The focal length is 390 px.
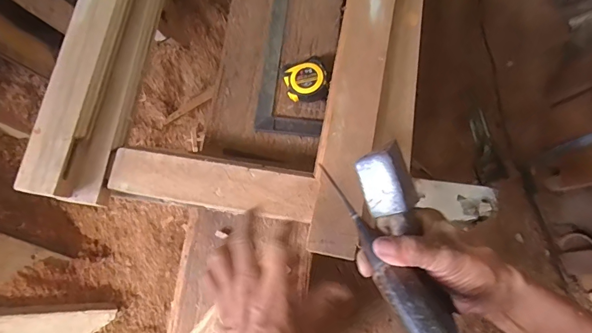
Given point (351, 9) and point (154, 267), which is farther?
point (154, 267)

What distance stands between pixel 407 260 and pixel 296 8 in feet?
1.689

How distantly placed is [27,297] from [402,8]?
3.430ft

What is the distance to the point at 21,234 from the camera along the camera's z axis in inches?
40.11

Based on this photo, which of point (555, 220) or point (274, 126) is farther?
point (555, 220)

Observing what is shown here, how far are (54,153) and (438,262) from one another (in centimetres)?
50.3

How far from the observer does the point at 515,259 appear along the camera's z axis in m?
1.242

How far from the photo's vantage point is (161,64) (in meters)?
1.135

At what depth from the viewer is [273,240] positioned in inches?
14.76

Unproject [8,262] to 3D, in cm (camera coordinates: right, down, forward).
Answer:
(-68.3, 22.8, 93.7)

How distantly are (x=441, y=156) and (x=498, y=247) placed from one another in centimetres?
33.7

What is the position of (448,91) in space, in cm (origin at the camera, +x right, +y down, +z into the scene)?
(50.9, -24.9, 132.0)

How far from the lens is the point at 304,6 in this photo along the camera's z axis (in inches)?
27.41

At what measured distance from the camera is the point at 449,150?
1.316 metres

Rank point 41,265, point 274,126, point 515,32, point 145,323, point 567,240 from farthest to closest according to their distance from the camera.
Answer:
point 515,32 > point 567,240 > point 145,323 > point 41,265 > point 274,126

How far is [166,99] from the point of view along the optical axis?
45.16 inches

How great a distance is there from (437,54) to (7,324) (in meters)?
1.421

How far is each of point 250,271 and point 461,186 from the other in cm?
35.0

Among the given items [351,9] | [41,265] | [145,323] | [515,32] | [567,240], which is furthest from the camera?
[515,32]

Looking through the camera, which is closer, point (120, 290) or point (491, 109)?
point (120, 290)

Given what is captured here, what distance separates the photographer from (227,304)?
1.268 feet

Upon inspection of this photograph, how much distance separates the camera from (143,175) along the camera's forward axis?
56.4cm

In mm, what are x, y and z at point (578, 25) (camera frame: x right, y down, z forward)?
(977, -488, 1364)
